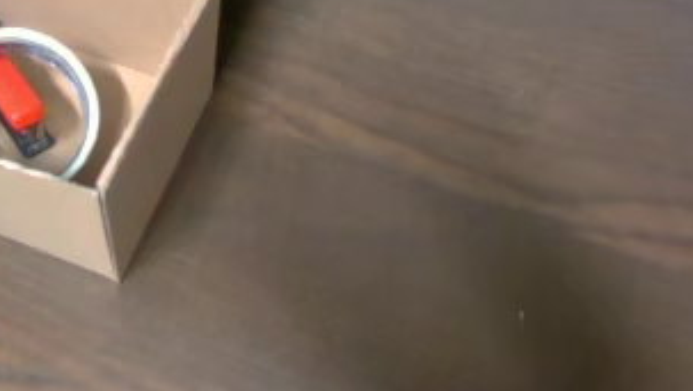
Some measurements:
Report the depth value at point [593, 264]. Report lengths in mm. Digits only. 436
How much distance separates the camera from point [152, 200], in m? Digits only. 0.380
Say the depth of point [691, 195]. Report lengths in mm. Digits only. 471
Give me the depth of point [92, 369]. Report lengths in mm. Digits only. 350
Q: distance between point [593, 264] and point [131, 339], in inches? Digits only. 9.9
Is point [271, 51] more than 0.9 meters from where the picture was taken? nope
